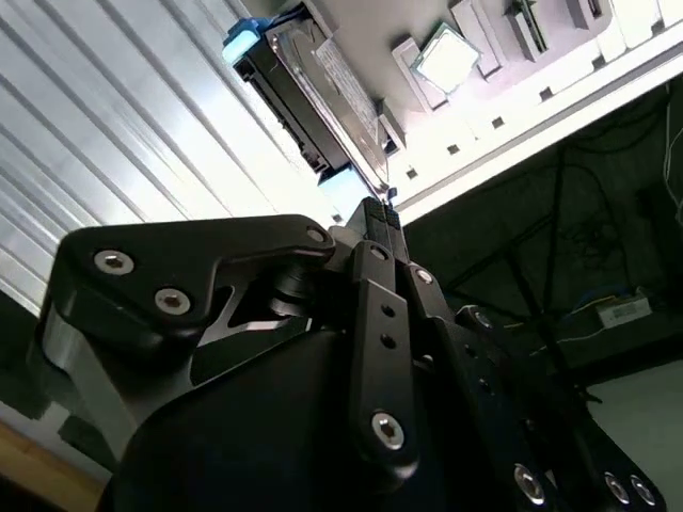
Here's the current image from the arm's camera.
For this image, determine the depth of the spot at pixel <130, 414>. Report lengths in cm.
around 6.4 cm
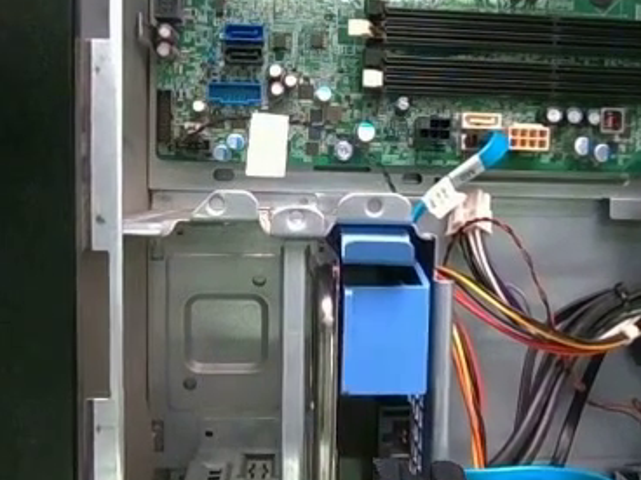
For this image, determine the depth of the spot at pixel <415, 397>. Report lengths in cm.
around 17.1 cm
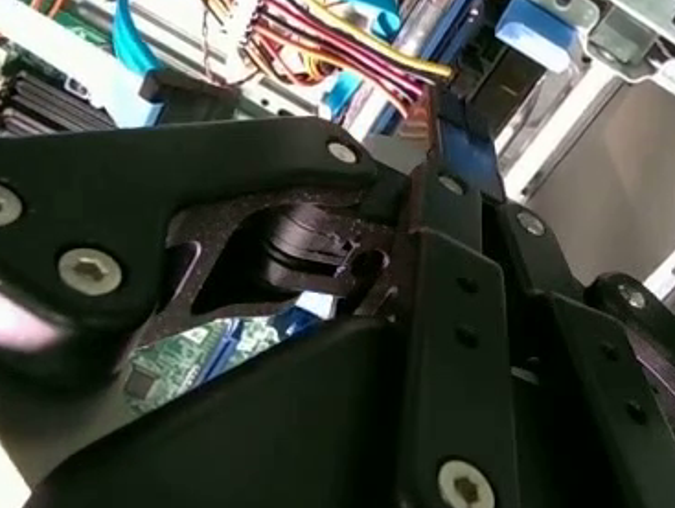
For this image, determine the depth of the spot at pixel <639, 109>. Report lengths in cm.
around 27.1 cm
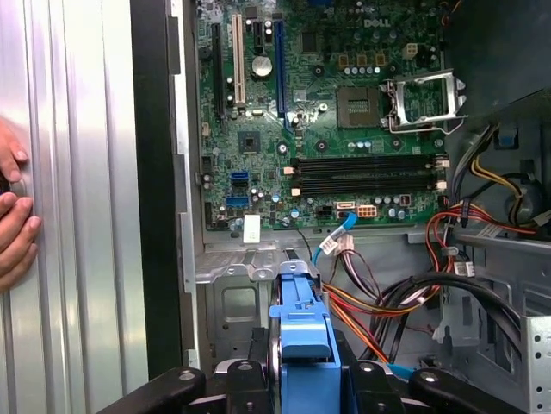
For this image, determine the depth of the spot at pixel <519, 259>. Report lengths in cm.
around 24.6 cm
